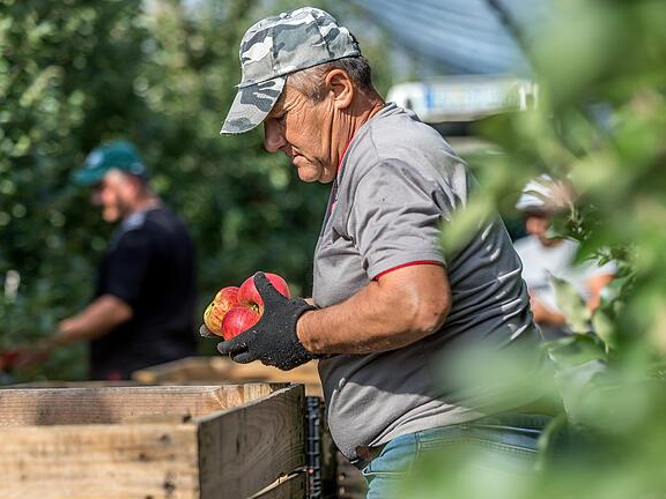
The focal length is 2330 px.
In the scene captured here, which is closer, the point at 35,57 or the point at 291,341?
the point at 291,341

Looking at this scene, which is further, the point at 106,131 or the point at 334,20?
the point at 106,131

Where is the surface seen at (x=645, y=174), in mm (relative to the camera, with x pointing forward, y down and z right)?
(1454, -47, 196)

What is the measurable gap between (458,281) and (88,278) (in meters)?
8.24

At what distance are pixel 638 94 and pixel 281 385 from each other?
10.2 feet

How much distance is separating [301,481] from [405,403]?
1.62 feet

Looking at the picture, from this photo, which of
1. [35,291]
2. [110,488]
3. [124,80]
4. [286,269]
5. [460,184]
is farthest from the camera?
[286,269]

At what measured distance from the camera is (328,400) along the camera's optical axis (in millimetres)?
4629

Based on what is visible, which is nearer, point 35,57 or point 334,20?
point 334,20

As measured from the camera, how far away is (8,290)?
412 inches

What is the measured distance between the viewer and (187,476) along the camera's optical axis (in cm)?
327

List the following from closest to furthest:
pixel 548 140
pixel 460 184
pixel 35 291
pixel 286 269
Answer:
pixel 548 140 < pixel 460 184 < pixel 35 291 < pixel 286 269

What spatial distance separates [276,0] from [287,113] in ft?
73.1

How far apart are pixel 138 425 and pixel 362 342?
838 millimetres

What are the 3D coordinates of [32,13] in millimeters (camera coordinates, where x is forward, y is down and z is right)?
(11298, -1146, -1455)

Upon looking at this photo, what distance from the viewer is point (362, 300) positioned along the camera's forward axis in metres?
4.03

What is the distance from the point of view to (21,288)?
35.2 ft

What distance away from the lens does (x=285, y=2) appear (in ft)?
88.0

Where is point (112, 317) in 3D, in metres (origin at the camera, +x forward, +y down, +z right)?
(10.14, 0.29, -0.96)

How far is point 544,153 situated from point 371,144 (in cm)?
264

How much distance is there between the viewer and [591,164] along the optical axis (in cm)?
153

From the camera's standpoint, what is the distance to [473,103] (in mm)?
15576

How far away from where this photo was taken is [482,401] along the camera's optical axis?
4.22m
